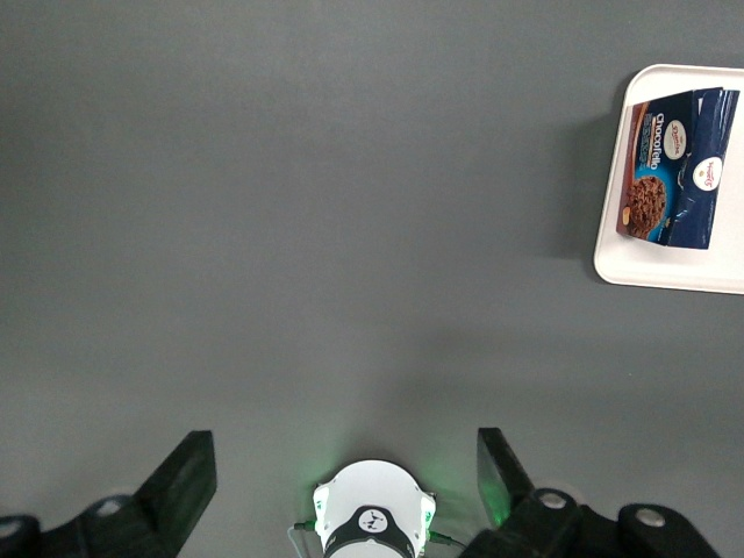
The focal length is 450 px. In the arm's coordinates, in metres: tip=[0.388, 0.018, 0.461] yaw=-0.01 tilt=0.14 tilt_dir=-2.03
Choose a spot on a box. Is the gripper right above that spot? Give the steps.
Box: pixel (680, 170)
Where the gripper would land: (384, 227)
Gap right in the image: about 0.287 m
Gap up in the image: about 0.077 m
Image right, in the arm's axes = (cos(yaw), sin(yaw)) = (cos(-0.01), sin(-0.01)) = (1.000, -0.010)
Image up, in the arm's axes = (-sin(yaw), cos(yaw)) = (0.010, 1.000)
Move = gap right * image right + gap up * image up = 0.287 * (1.000, -0.010) + 0.077 * (0.010, 1.000) = (0.288, 0.074) m
Goal = tip + move = (0.388, 0.018) + (0.288, 0.074) = (0.676, 0.092) m
Length of the move = sqrt(0.288^2 + 0.074^2) = 0.297 m
Lined up (within 0.02 m)? 0.297 >= 0.02, so no
